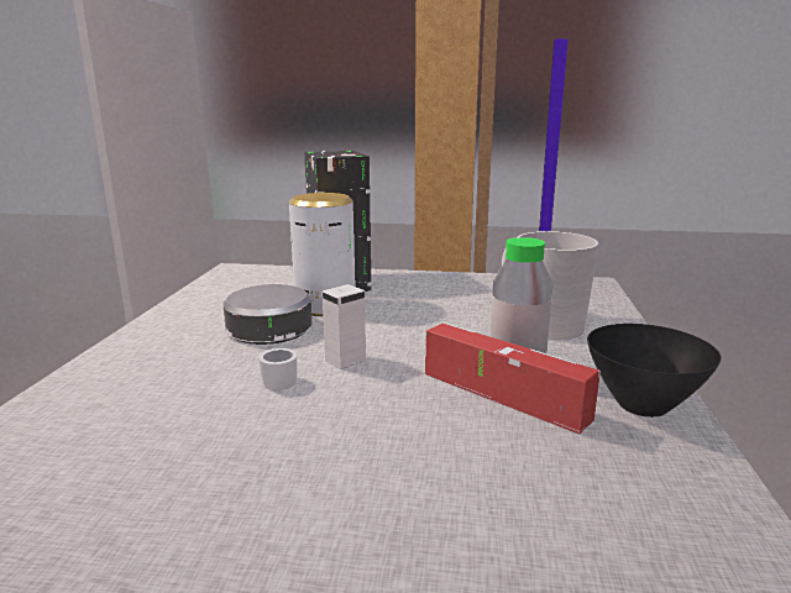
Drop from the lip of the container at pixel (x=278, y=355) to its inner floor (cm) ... 2.1 centimeters
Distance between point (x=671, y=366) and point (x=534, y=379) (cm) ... 11.9 centimeters
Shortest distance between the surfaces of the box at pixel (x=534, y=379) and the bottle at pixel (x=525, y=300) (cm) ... 1.5 centimeters
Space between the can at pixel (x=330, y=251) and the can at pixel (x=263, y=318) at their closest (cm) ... 0.5 centimeters
